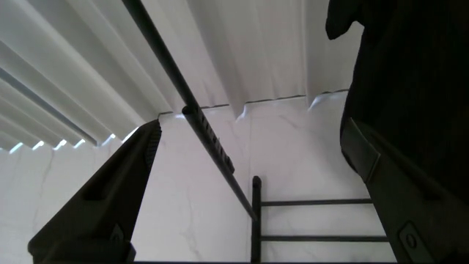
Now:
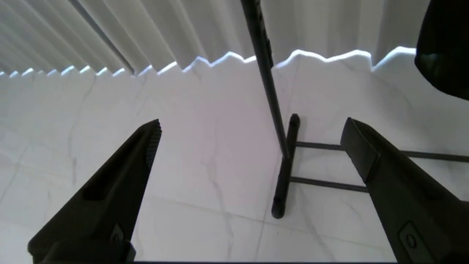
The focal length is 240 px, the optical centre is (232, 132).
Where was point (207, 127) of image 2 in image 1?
[179, 196]
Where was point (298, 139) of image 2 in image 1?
[262, 200]
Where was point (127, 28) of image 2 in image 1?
[87, 109]
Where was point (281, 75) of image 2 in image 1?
[237, 136]
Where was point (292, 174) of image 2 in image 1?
[262, 234]
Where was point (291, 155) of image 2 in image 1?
[258, 216]
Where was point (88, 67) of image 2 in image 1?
[42, 142]
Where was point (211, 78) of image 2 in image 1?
[175, 144]
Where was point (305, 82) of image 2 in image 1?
[260, 142]
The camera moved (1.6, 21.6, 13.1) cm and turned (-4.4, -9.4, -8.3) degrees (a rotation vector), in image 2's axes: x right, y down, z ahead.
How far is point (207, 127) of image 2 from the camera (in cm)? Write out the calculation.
In image 1: (179, 196)
Lens distortion: small
Corrected for the turn = (179, 196) rotated by (4.4, 9.4, 8.3) degrees = (213, 170)
Parallax in y = 170 - 127 = 43 px
Pixels from centre = 170 - 132 = 38 px
Depth = (focal length · move down - pixels from centre · move ahead) / parallax = (240 · 21.6 - 38 · 13.1) / 43 = (5184 - 497.8) / 43 = 4686.2 / 43 = 109.0 cm
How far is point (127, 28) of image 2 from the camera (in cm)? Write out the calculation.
In image 1: (87, 109)
Lens distortion: small
Corrected for the turn = (87, 109) rotated by (4.4, 9.4, 8.3) degrees = (140, 76)
Parallax in y = 76 - 28 = 48 px
Pixels from centre = 76 - 132 = -56 px
Depth = (focal length · move down - pixels from centre · move ahead) / parallax = (240 · 21.6 - (-56) · 13.1) / 48 = (5184 - (-733.6)) / 48 = 5917.6 / 48 = 123.3 cm
